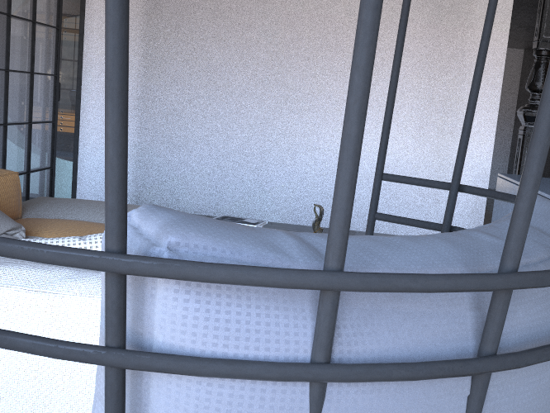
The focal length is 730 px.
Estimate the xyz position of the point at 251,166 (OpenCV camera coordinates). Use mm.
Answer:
(-223, -384, 7056)

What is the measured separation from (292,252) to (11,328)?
164 centimetres

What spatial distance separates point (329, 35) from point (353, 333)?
6.61 metres

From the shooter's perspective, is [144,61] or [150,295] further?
[144,61]

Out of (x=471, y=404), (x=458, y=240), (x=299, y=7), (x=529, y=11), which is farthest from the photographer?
(x=529, y=11)

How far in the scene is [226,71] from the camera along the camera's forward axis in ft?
22.8

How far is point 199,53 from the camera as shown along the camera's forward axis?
6959 millimetres

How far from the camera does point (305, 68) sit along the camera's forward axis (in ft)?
22.6

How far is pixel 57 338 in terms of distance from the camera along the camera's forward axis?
1906 millimetres

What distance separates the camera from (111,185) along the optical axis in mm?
396

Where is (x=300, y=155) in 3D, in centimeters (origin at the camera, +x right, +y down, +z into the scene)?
(24, -48, 700)

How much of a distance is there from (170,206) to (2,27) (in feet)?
8.39

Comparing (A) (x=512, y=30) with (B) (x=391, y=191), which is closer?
(B) (x=391, y=191)

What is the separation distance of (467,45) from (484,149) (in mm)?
979

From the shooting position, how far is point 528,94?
1169cm

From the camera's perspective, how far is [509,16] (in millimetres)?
6644

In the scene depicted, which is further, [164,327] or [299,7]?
[299,7]

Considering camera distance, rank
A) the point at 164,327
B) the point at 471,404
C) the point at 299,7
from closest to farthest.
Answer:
the point at 164,327, the point at 471,404, the point at 299,7

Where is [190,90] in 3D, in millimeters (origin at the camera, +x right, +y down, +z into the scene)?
(-798, -1099, 7015)

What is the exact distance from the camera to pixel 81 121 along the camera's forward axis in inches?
282

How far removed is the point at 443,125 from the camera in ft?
22.4

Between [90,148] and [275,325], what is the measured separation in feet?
23.0

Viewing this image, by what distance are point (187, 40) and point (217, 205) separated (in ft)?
5.17
